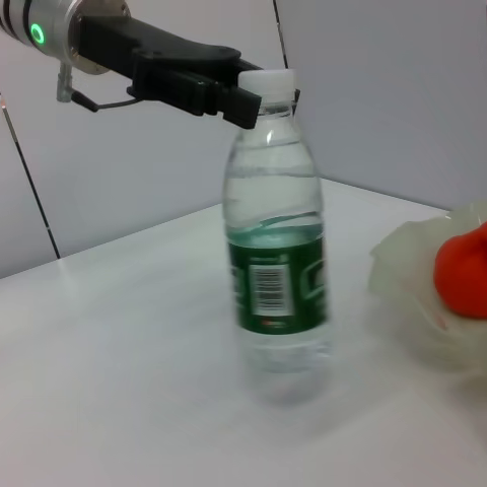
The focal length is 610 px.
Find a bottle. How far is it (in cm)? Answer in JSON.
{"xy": [273, 193], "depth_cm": 39.2}
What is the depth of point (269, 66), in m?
0.90
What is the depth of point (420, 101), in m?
0.67
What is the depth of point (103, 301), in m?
0.67
